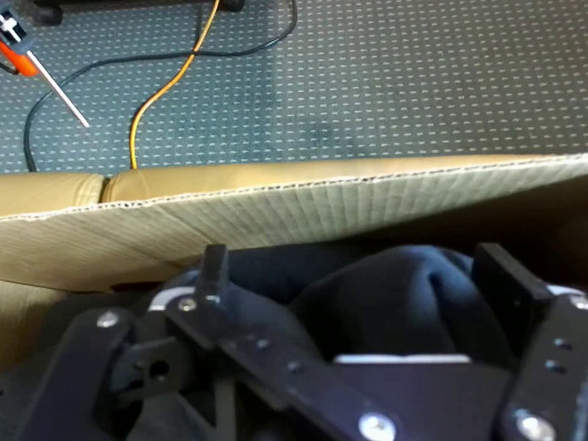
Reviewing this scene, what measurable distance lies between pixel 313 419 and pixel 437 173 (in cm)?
15.3

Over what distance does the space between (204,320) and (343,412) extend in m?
0.05

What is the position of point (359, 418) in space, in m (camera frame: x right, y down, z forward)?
(0.010, 0.032, 0.073)

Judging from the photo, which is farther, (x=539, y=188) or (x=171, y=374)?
(x=539, y=188)

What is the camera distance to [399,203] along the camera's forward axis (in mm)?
237

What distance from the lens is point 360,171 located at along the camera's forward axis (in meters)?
0.21

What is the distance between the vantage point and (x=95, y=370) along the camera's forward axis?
0.297 feet

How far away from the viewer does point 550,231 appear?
29.4cm

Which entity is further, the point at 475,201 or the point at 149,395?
the point at 475,201

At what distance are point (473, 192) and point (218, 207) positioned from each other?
12.7cm

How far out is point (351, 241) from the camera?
29.8 centimetres

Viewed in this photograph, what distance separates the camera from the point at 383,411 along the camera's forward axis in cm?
7.4

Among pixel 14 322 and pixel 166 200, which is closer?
pixel 166 200

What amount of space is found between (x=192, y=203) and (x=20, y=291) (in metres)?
0.23

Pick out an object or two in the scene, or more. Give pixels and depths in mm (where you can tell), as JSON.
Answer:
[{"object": "open cardboard box", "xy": [267, 226], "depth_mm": 260}, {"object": "black cloth", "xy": [401, 294]}]

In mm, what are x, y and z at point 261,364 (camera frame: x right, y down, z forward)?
(-6, 28, 88)

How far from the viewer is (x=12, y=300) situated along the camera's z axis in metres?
0.35

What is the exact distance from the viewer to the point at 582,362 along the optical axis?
0.300ft
